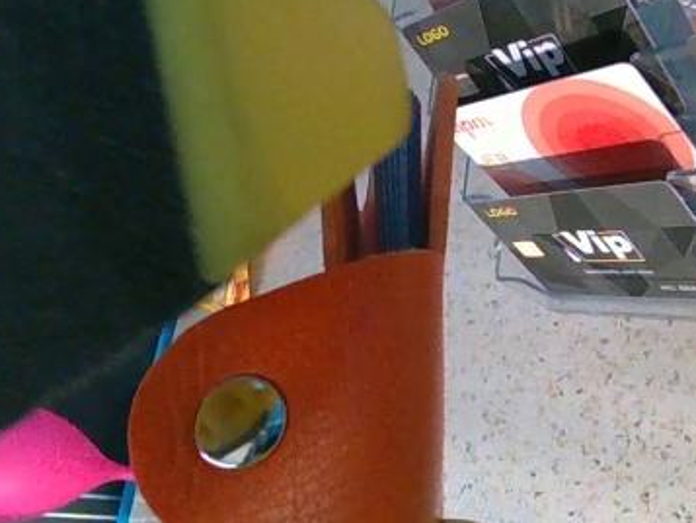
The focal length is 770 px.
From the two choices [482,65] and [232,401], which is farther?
[482,65]

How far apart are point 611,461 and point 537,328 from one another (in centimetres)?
6.4

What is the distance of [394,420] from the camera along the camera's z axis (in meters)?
0.079

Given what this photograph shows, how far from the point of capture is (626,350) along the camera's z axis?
25.9 cm

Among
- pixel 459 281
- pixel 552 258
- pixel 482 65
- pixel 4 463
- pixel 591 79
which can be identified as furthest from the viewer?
pixel 4 463

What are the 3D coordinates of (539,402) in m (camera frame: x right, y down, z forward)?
(0.074, 0.055, 0.289)

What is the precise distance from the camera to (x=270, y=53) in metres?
0.064

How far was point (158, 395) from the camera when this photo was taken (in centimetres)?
7.9

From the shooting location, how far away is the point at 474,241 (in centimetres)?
34.7

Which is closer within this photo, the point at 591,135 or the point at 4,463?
the point at 591,135

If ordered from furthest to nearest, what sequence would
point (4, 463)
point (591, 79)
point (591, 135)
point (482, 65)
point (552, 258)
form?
point (4, 463) > point (552, 258) > point (482, 65) > point (591, 135) > point (591, 79)

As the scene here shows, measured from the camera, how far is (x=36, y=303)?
55 millimetres

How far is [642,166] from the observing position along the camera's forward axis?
0.223m

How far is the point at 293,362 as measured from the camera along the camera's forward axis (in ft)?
0.258

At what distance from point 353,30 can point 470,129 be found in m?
0.189

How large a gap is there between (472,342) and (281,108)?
0.910 feet

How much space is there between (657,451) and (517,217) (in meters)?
0.090

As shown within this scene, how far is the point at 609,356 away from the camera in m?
0.265

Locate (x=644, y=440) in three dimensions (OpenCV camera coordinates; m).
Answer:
(0.099, 0.059, 0.245)

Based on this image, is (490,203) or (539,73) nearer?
(539,73)

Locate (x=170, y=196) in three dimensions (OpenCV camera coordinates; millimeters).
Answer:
(-13, -5, 58)

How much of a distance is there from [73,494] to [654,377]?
1.348ft
